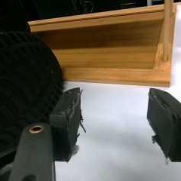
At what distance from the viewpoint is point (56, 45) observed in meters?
0.333

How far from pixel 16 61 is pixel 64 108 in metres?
0.115

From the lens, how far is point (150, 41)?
0.248 meters

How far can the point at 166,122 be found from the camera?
7.5 cm

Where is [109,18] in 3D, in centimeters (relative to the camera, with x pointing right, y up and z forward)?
(4.2, 15.8, 35.5)

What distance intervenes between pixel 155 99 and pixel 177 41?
0.626ft

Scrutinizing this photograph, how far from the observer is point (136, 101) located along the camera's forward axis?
7.08 inches

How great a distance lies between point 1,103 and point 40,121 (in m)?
0.046

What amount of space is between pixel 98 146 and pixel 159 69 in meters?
0.113

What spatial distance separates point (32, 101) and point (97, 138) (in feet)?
0.251

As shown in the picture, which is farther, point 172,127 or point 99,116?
point 99,116

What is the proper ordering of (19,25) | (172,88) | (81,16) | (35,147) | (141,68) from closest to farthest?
(35,147) → (172,88) → (141,68) → (19,25) → (81,16)

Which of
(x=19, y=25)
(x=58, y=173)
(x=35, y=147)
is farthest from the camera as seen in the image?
(x=19, y=25)

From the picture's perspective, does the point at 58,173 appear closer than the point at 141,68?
Yes

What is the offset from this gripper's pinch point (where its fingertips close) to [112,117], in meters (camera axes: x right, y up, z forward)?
(0.008, -0.023, 0.062)

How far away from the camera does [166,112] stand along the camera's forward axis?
76 mm

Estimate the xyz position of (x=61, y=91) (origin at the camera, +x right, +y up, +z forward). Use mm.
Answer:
(-38, -1, 220)

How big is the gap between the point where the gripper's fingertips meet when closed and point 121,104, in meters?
0.074

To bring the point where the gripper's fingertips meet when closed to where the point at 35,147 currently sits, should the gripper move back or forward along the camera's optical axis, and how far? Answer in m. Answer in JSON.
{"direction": "back", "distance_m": 0.053}

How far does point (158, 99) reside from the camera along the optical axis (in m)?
0.087

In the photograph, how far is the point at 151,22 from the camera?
0.291 metres

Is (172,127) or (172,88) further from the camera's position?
(172,88)

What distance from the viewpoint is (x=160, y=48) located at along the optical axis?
222 millimetres

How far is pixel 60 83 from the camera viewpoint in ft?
0.733

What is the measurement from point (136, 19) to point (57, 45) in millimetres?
164

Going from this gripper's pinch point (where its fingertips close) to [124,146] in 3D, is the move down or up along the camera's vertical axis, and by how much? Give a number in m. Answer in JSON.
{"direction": "down", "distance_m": 0.045}

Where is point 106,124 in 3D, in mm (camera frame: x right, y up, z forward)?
(16, -36, 170)
